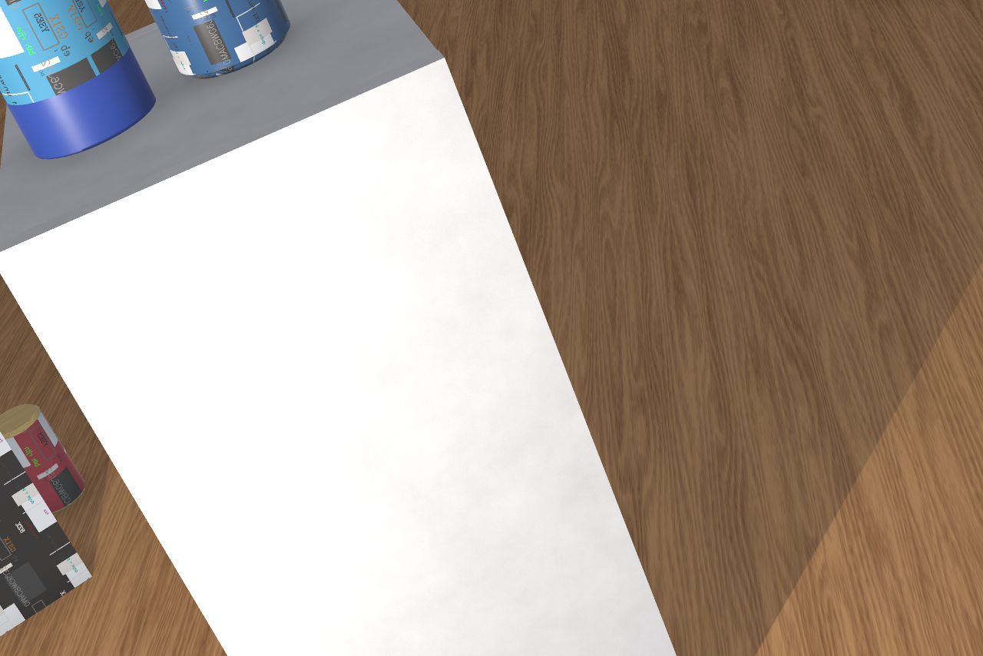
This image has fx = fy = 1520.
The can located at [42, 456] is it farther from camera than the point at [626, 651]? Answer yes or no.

yes

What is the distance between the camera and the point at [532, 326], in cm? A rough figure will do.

98

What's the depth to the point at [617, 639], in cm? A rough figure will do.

111

